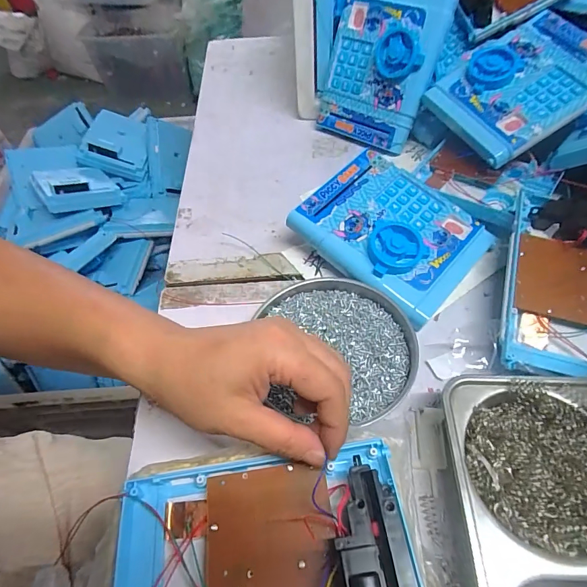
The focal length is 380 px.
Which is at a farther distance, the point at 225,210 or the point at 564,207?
the point at 225,210

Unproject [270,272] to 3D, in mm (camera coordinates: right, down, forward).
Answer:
(-22, -20, 377)

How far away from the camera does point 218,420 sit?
20.6 cm

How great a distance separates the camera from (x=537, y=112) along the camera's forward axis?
1.285 feet

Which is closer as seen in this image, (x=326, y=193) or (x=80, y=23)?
(x=326, y=193)

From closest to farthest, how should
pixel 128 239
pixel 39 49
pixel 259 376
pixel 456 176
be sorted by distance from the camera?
pixel 259 376 → pixel 456 176 → pixel 128 239 → pixel 39 49

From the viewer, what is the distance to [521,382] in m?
0.26

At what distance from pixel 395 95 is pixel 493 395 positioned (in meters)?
0.37

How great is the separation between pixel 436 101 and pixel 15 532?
571 mm

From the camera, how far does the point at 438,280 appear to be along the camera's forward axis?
33.6 cm

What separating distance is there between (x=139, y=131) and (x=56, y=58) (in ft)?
6.26

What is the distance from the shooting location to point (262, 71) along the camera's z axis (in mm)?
662

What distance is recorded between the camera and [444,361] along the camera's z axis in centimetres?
31.3

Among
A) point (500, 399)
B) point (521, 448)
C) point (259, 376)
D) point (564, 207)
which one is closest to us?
point (259, 376)

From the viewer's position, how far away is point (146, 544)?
21.9cm

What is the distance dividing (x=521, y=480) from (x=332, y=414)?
0.411 ft

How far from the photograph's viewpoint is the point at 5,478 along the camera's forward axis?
1.047 ft

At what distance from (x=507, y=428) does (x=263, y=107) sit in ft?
1.77

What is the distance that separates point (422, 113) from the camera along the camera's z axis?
18.86 inches

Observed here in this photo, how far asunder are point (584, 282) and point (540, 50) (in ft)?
0.90

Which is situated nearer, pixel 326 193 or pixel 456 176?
pixel 326 193

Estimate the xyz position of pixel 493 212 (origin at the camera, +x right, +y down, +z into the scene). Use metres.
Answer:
(0.197, -0.079, 0.369)

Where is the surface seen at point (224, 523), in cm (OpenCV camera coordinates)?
(-4.0, 13.5, 21.7)
